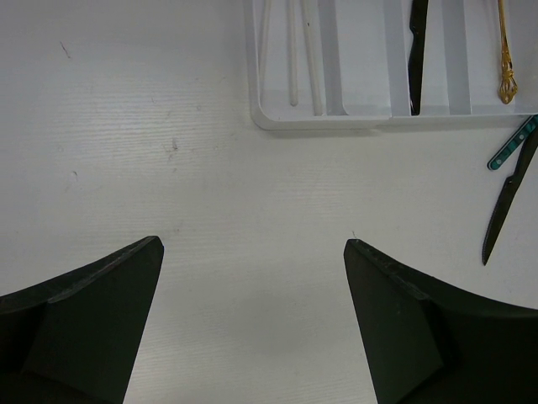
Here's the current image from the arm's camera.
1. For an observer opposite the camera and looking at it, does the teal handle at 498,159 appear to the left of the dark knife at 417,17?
yes
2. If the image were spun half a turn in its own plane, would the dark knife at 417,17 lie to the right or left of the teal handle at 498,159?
right
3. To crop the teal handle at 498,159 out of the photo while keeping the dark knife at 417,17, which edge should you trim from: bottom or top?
bottom
